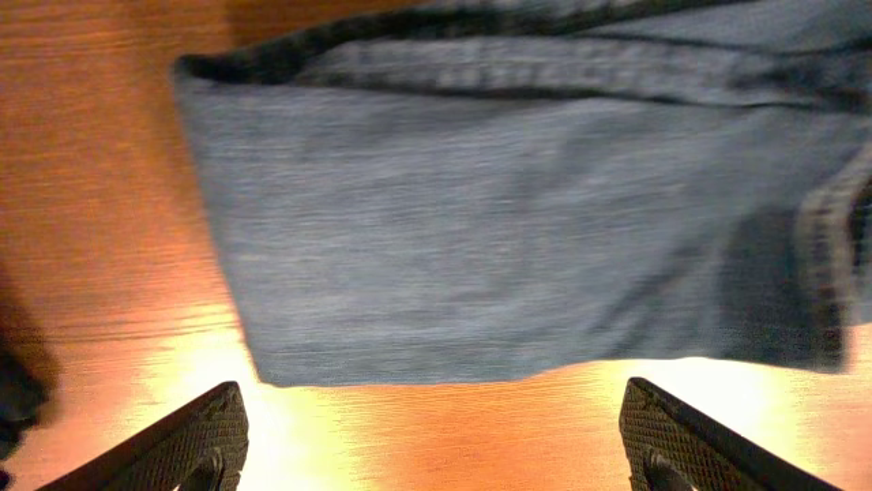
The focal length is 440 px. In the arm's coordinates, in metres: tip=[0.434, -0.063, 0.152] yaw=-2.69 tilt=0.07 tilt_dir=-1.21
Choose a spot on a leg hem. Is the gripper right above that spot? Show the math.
Leg hem: at (239, 220)
Going straight down, the gripper lands at: (433, 210)
Error right in the image ≈ -0.095 m
Error up in the image ≈ -0.003 m
Image right, in the arm's axes = (cos(yaw), sin(yaw)) = (cos(-2.69), sin(-2.69)) = (-0.900, -0.436)
Image up, in the arm's axes = (-sin(yaw), cos(yaw)) = (0.436, -0.900)
Move = error right × image right + error up × image up = -0.095 × (-0.900, -0.436) + (-0.003) × (0.436, -0.900) = (0.084, 0.044) m
Target = tip + move = (0.434, -0.063) + (0.084, 0.044) = (0.518, -0.019) m
Length of the move = √(0.084² + 0.044²) = 0.095 m
Lined up (within 0.02 m)? 0.095 ≥ 0.02, so no
